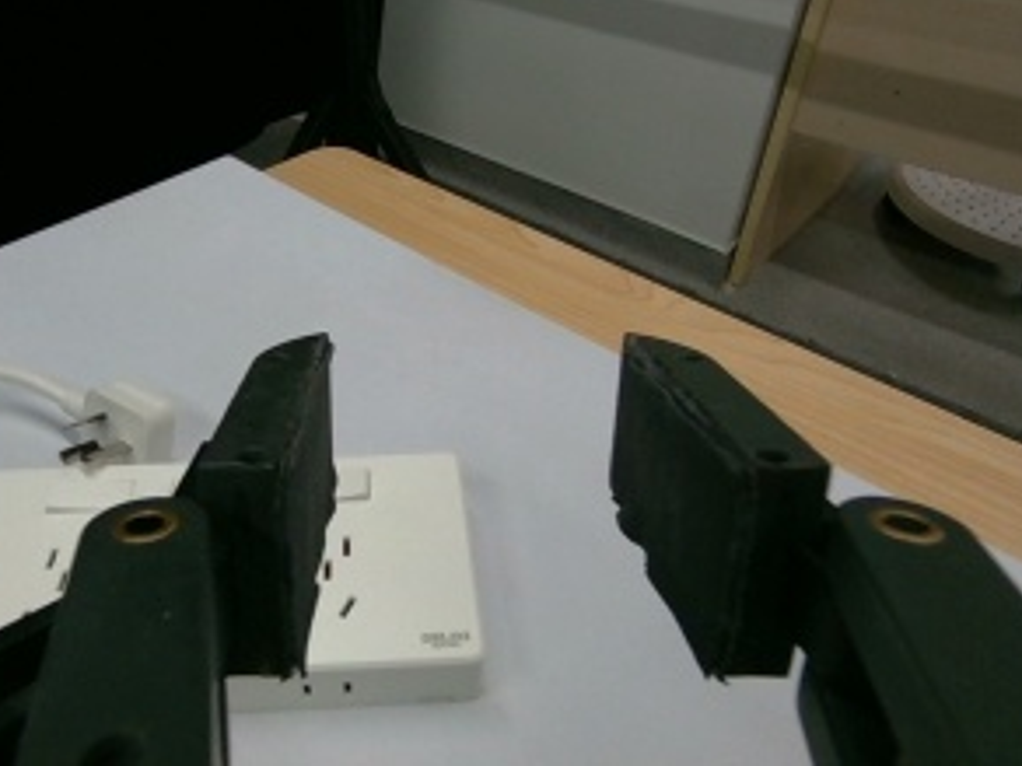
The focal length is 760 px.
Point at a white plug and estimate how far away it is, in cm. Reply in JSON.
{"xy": [127, 424], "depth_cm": 29.9}
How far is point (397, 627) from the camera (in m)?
0.237
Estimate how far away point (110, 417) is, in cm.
30.3
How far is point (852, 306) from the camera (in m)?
1.405
